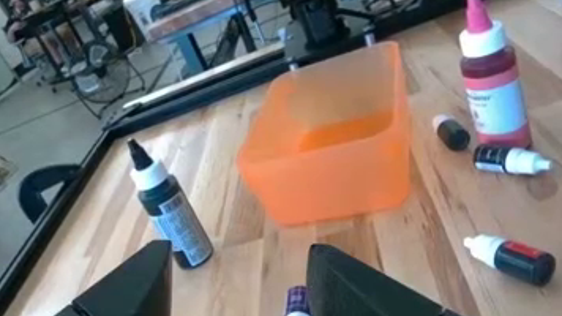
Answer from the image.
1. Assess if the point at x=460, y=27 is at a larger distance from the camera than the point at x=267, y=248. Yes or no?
yes
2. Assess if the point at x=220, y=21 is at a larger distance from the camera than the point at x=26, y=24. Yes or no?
no
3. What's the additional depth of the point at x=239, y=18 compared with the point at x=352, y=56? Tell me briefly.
About 49.8 inches.
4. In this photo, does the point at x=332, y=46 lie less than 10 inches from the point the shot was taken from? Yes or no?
no
